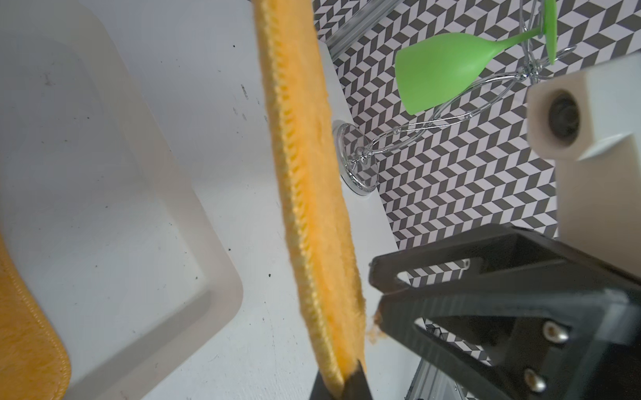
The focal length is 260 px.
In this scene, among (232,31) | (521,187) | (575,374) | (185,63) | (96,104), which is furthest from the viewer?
(521,187)

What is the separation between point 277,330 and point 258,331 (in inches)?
1.13

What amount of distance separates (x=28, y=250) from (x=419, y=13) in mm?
732

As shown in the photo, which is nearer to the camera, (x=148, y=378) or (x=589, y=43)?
(x=148, y=378)

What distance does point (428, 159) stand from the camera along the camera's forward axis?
641 mm

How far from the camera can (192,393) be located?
9.05 inches

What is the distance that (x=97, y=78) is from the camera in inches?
9.93

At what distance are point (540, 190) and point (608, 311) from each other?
579 millimetres

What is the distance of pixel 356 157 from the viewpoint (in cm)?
56.1

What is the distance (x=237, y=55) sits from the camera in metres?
0.422

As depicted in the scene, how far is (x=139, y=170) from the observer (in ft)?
0.832

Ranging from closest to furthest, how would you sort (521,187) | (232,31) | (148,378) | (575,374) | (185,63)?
(575,374) → (148,378) → (185,63) → (232,31) → (521,187)

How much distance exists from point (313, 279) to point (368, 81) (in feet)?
2.298

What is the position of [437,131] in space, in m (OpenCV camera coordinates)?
(0.274, -0.149, 0.620)

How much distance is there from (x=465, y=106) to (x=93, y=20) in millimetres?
608

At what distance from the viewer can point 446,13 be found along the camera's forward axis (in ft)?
1.892

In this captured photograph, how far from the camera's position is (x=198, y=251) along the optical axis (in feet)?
0.895

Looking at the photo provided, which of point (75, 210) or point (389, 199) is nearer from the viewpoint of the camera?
point (75, 210)

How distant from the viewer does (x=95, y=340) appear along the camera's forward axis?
192 millimetres

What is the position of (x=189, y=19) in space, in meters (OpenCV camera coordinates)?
(-0.177, -0.228, 0.368)

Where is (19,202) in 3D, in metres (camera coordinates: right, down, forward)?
(-0.212, 0.002, 0.186)

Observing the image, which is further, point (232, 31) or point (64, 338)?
point (232, 31)

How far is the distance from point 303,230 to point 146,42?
355mm
